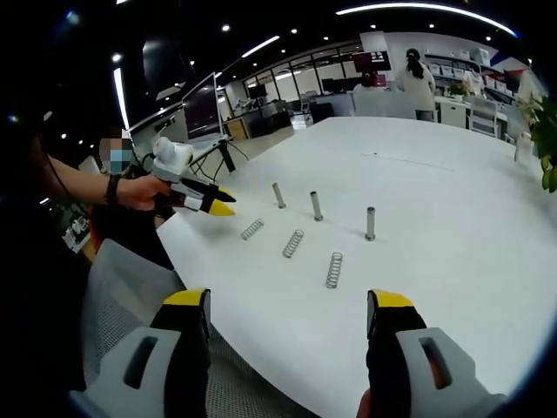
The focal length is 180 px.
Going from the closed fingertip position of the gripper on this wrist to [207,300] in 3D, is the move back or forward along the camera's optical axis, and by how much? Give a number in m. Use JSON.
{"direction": "back", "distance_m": 0.042}

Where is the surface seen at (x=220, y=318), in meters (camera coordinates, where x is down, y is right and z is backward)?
(0.154, -0.095, -0.225)

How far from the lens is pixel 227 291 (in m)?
0.264

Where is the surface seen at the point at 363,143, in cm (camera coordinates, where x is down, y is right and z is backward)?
(-25.6, 28.5, -60.1)

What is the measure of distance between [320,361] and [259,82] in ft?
21.396

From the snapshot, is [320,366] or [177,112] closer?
[320,366]

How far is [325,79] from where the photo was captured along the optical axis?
4203mm

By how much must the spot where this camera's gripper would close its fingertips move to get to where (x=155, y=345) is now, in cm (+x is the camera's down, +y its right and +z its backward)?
(-1.4, -5.1, 8.5)

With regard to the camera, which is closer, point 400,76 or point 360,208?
point 360,208

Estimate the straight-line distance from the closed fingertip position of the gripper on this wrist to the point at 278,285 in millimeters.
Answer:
134

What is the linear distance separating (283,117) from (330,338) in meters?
5.454

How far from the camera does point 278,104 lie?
476.0 cm

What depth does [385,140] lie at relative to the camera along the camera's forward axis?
578 millimetres

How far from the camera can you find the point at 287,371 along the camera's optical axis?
14.9cm

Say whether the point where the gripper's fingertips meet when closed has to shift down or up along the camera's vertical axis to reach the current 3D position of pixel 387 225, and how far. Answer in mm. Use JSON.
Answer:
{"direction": "up", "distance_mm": 41}

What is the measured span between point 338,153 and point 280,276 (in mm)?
458

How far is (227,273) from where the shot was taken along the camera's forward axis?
294 mm

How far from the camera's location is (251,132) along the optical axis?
15.530 ft

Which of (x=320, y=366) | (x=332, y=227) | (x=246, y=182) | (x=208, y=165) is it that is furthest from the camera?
(x=208, y=165)

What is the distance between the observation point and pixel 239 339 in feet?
0.638

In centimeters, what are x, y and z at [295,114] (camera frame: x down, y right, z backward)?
(-296.4, 29.2, -499.5)

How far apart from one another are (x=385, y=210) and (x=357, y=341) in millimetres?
237

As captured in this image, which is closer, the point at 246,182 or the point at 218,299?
the point at 218,299

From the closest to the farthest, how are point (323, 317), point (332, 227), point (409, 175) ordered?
point (323, 317) → point (332, 227) → point (409, 175)

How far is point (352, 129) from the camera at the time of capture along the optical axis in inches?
30.35

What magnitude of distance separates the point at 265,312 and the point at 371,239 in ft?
0.626

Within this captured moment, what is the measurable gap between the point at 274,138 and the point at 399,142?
4.028m
